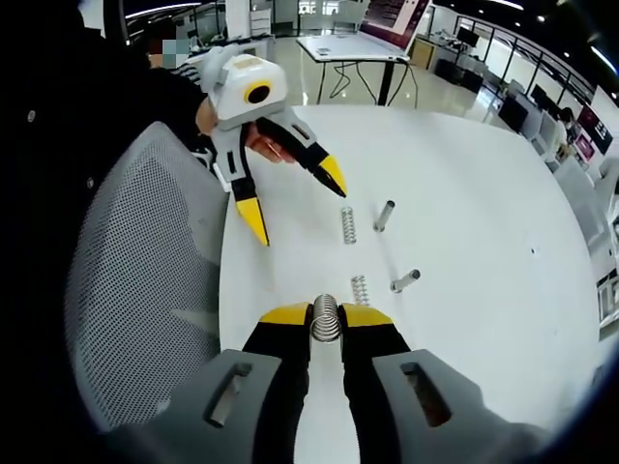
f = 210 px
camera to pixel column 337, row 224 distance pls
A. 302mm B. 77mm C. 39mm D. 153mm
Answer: A.
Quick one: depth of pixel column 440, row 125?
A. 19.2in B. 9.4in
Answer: A.
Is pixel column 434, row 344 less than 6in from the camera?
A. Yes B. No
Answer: B.
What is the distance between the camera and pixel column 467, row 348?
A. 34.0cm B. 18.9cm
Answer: B.
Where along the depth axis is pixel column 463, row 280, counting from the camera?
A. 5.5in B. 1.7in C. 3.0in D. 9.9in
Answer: D.
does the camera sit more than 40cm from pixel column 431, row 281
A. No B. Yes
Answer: A.
